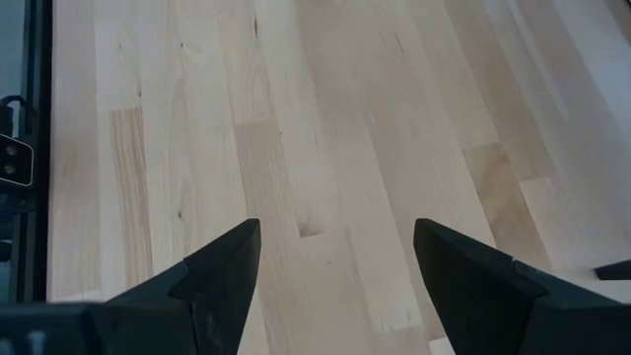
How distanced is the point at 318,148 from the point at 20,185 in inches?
11.24

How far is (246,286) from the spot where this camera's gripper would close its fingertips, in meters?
0.040

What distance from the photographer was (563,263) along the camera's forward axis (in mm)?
308

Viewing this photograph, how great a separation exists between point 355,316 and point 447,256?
230mm

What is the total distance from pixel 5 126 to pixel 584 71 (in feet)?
2.038

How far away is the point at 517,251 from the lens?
0.311 meters

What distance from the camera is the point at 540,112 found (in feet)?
1.163

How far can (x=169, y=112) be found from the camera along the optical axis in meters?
0.347

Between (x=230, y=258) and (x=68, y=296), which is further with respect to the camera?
(x=68, y=296)

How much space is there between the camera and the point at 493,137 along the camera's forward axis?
34.5cm

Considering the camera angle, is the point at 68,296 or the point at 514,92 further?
the point at 514,92

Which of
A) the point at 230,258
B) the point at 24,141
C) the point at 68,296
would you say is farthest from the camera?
the point at 24,141

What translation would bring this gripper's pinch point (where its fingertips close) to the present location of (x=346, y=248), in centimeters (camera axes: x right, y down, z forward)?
(1.9, 5.3, 20.0)

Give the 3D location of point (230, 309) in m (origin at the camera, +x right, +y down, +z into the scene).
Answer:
(-0.020, 0.031, 0.073)

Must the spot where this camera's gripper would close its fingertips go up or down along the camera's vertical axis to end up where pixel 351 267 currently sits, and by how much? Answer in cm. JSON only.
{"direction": "down", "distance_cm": 7.0}

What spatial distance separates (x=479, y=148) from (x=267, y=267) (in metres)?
0.254

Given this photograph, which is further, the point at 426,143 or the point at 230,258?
the point at 426,143

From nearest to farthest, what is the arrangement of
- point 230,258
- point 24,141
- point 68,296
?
point 230,258 → point 68,296 → point 24,141

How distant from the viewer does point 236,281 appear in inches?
2.98

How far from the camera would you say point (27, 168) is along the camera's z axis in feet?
0.993

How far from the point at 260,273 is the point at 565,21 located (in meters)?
0.469

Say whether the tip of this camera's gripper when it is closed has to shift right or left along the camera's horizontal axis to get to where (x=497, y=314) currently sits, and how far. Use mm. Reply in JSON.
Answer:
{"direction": "right", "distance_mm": 30}

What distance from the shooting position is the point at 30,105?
0.343 metres

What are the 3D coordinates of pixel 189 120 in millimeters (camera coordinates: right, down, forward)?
(-136, -58, 344)

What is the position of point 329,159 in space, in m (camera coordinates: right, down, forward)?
(0.015, -0.016, 0.335)

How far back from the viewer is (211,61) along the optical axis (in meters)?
0.366

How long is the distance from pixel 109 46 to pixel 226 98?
0.157m
